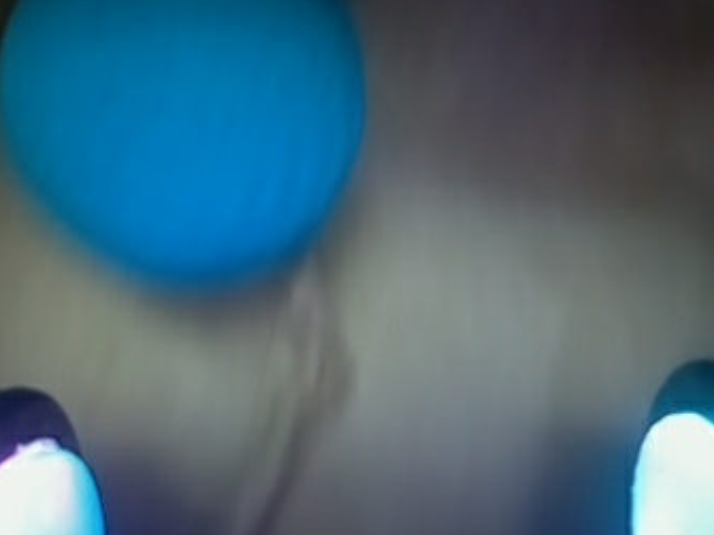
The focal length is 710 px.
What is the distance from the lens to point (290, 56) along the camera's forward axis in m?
0.07

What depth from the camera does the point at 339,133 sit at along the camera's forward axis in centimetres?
7.3

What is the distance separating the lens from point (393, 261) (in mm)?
102

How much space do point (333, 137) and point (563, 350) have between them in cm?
4.9

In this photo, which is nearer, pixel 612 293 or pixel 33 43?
pixel 33 43

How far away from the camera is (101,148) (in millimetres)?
70

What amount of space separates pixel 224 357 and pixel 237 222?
33 millimetres

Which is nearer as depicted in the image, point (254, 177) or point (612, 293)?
point (254, 177)

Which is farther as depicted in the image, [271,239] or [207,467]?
[207,467]

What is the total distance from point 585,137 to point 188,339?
0.204 ft

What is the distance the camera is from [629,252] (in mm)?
101

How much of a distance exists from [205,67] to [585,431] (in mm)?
70

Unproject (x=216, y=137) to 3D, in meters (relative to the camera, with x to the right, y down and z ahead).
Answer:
(-0.014, -0.013, 0.070)

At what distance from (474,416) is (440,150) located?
0.122 feet

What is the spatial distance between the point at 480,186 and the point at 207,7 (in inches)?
1.92

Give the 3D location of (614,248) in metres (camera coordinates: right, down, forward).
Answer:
(0.037, -0.003, 0.102)

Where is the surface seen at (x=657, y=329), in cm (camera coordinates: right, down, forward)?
(4.2, 0.9, 10.1)

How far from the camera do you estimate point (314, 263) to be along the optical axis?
102 mm

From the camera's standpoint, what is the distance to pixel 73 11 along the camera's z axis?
68 mm

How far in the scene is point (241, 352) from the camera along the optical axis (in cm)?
10.0

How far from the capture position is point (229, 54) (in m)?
0.07
